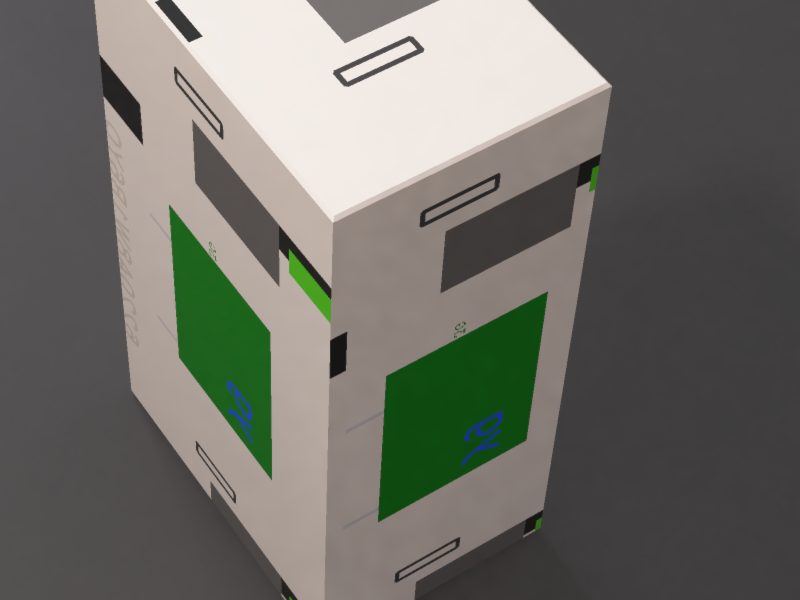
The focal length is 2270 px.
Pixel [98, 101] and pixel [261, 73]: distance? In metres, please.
0.223 m
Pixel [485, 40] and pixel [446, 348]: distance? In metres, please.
0.068 m
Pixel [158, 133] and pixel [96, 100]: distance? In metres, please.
0.178 m
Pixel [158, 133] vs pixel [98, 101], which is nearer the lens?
Pixel [158, 133]
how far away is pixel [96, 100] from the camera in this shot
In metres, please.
0.655 m
